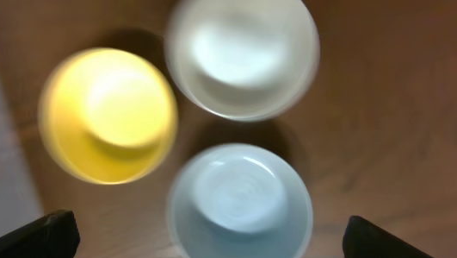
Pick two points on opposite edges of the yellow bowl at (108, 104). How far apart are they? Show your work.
Real size ≈ 12.6 cm
Edges: (108, 48), (108, 183)
Size in pixels = 183 − 48 = 135 px
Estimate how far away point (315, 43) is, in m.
0.257
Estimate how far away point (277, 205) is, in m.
0.275
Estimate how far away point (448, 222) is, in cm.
25.9
